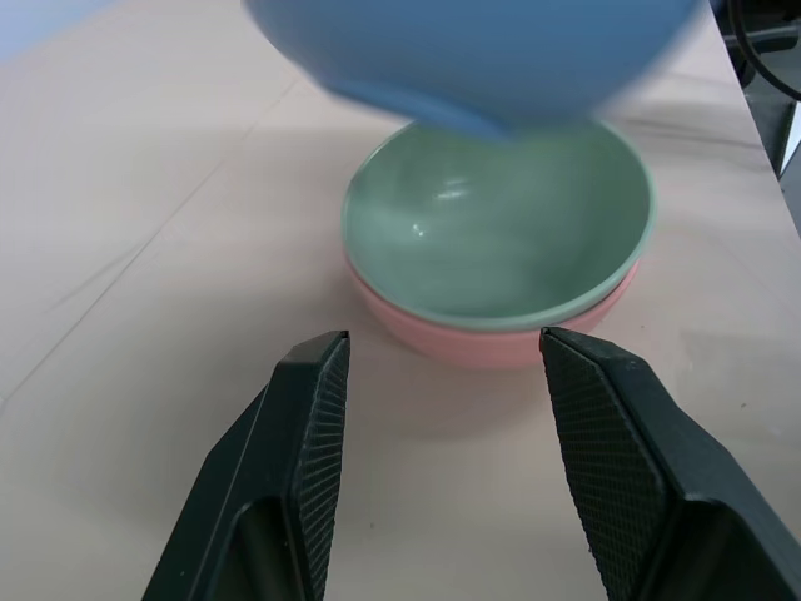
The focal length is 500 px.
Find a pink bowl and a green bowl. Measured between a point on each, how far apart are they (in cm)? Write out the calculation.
Pink bowl: pixel (457, 347), depth ≈ 18.7 cm
Green bowl: pixel (479, 234), depth ≈ 26.2 cm
Difference in the image plane ≈ 5.7 cm
Depth difference = 26.2 - 18.7 = 7.5 cm
Distance = √(difference in the image plane² + depth difference²) = √(5.7² + 7.5²) = 9.4 cm
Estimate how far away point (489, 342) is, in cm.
18.0
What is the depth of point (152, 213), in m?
0.345
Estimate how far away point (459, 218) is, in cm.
26.4
